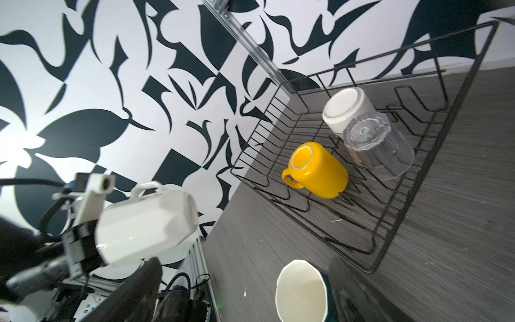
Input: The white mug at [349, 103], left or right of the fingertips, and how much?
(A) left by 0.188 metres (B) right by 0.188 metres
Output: (B)
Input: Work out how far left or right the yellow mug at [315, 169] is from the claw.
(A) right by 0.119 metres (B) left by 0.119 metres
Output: (A)
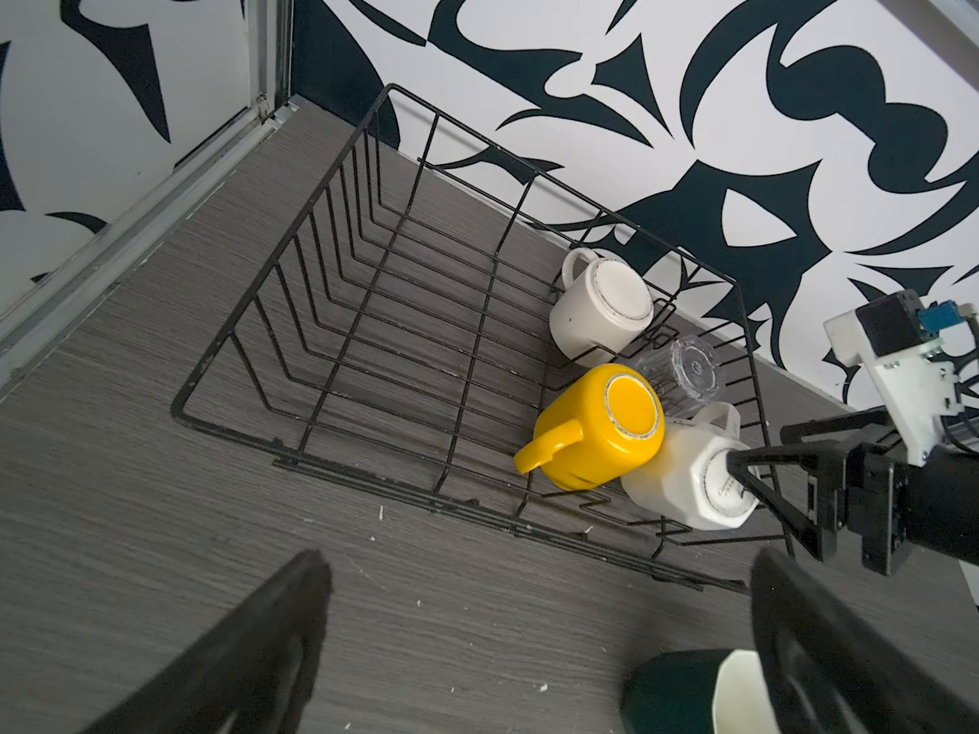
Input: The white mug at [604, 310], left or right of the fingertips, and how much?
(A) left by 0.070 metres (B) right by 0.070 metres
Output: (B)
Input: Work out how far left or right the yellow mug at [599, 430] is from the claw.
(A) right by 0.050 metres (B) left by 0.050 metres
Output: (A)
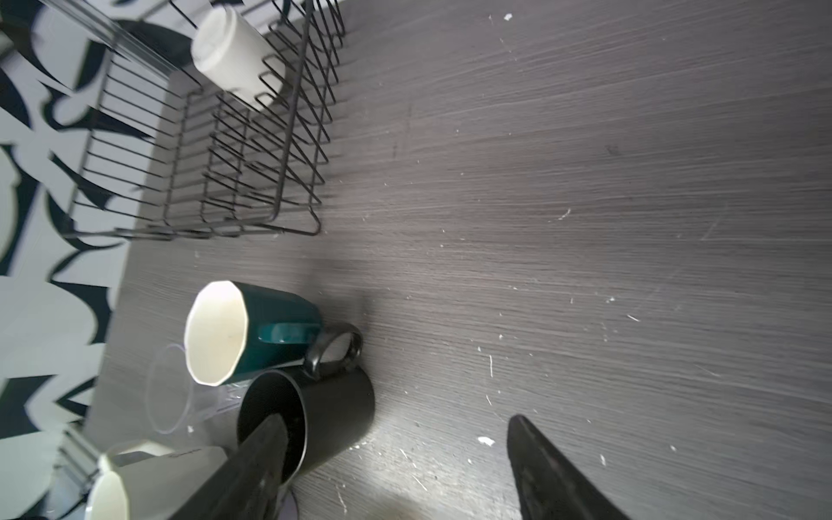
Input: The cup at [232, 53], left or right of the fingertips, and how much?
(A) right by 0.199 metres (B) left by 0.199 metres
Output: (B)
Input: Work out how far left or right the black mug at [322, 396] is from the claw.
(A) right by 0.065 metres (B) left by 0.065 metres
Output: (B)
